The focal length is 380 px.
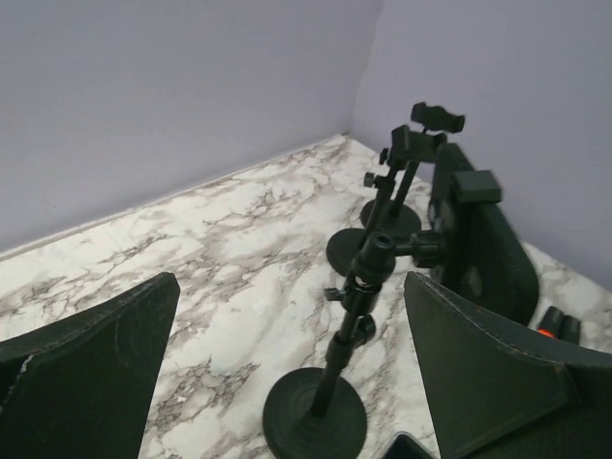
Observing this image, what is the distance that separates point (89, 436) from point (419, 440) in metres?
0.408

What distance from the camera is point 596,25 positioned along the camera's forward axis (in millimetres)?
559

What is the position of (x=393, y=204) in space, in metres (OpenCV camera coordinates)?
(0.154, -0.043, 0.667)

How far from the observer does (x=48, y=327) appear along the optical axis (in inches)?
3.63

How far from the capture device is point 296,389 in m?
0.413

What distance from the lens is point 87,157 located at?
523mm

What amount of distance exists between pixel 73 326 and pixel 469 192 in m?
0.199

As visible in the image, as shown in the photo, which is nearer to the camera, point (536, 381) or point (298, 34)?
point (536, 381)

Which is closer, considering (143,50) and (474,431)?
(474,431)

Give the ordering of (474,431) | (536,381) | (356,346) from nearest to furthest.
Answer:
1. (536,381)
2. (474,431)
3. (356,346)

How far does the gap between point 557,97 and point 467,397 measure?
706 millimetres

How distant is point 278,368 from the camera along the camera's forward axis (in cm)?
44.5

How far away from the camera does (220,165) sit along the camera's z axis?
28.09 inches

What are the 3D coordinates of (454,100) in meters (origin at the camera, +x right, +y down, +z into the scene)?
(0.294, -0.256, 0.747)

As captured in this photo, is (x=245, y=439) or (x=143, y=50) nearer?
(x=245, y=439)

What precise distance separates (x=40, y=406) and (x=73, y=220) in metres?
0.572

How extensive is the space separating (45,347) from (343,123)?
0.906 meters

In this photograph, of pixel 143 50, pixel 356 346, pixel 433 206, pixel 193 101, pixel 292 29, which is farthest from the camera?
pixel 292 29

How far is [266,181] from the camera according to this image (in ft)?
2.386

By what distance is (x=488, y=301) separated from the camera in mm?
200

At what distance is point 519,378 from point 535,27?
72.9 centimetres

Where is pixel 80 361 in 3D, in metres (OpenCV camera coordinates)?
(-0.051, 0.030, 0.086)

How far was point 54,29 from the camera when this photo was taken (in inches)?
16.25
